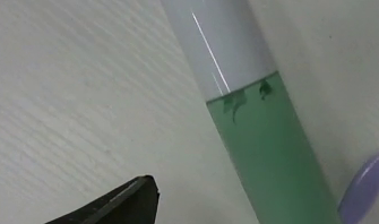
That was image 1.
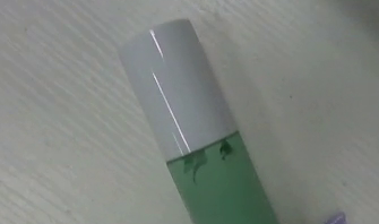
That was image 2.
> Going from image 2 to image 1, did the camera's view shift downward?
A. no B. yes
B
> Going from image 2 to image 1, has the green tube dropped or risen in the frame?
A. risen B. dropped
A
